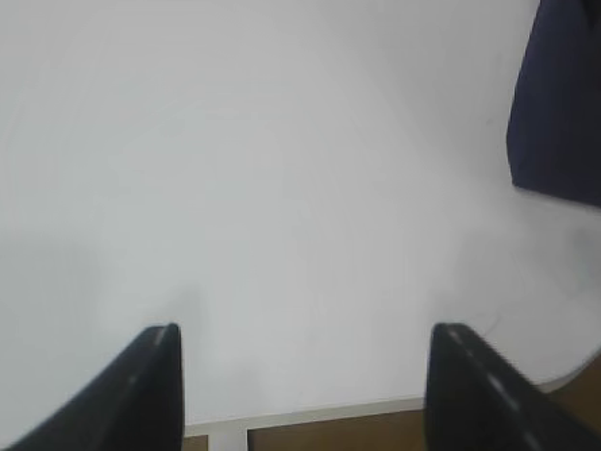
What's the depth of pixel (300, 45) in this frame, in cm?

Roughly 48.8 cm.

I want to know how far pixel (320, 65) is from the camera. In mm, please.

Approximately 474 mm.

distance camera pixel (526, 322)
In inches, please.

Roughly 13.9 in from the viewpoint.

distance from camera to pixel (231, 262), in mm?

It's roughly 389 mm from the lens.

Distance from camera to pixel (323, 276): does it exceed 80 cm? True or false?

False

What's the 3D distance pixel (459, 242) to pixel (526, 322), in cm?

Around 5.7 cm, point to point.

